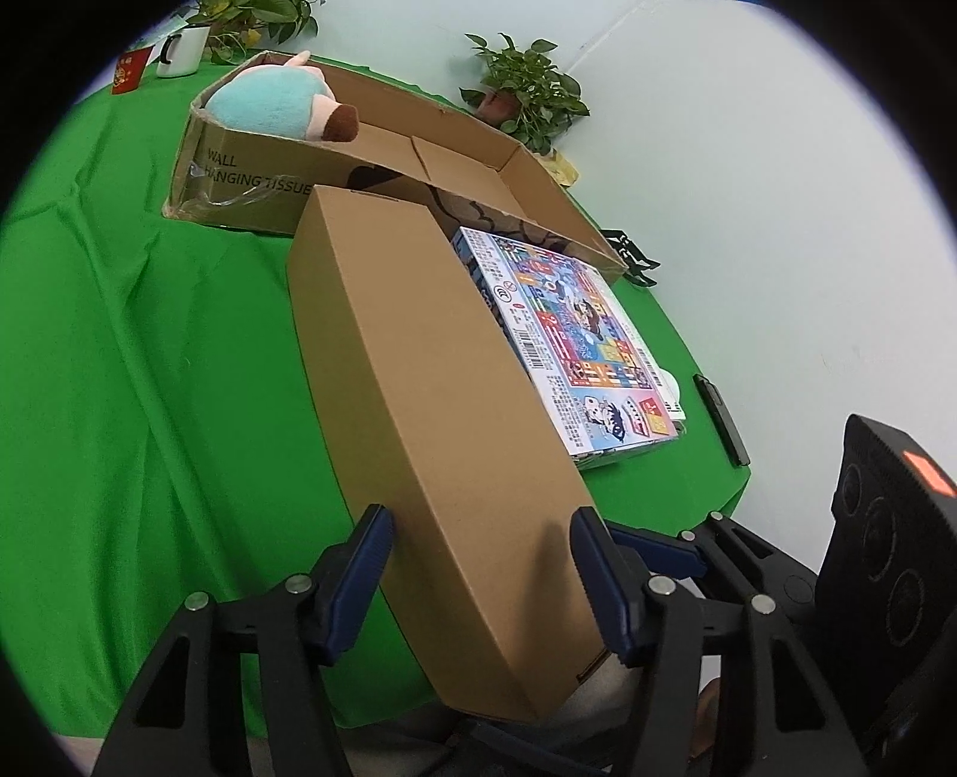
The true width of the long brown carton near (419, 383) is 9.9 cm.
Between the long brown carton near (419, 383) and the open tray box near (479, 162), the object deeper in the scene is the open tray box.
